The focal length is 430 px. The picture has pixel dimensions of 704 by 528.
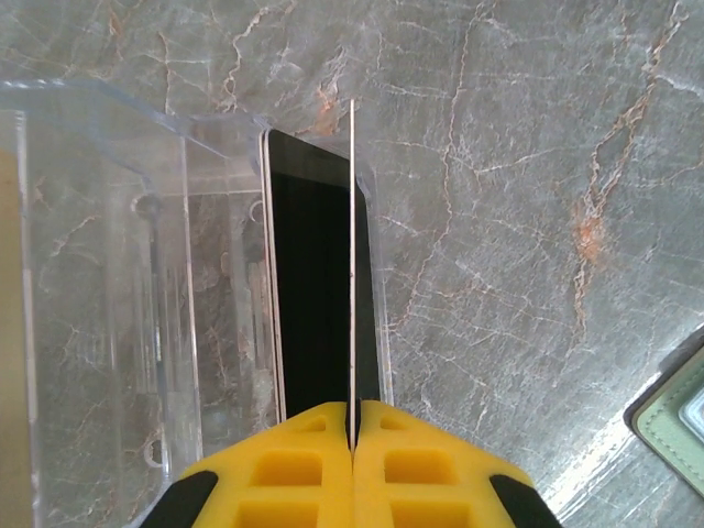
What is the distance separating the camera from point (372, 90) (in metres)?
0.15

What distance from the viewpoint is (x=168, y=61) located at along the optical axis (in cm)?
15.7

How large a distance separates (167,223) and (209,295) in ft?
0.10

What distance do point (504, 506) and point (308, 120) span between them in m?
0.13

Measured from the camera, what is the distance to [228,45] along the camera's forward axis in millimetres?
157

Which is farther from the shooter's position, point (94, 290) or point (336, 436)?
point (94, 290)

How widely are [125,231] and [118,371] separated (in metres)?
0.05

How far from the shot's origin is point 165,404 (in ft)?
0.50

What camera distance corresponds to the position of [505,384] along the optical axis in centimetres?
14.9

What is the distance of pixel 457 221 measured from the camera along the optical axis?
0.496 ft

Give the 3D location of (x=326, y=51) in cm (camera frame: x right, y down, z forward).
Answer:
(-0.7, -7.7, 15.5)

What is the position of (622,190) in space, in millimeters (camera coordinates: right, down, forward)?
(96, -26, 149)

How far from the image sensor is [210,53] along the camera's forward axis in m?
0.16

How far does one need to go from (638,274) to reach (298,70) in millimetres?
139

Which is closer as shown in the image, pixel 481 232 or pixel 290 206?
pixel 290 206

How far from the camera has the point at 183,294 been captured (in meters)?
0.15

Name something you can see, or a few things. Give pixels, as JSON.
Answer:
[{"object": "thin flat card", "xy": [352, 253]}]
